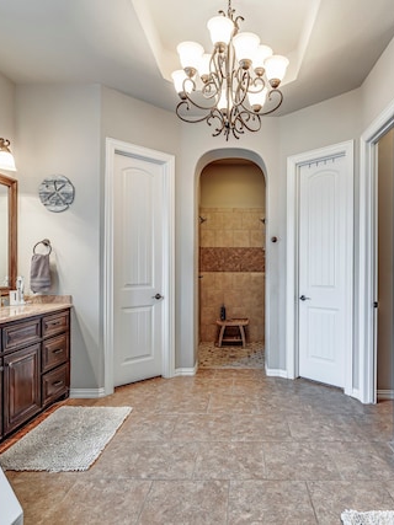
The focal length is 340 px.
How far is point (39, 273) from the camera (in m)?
3.13
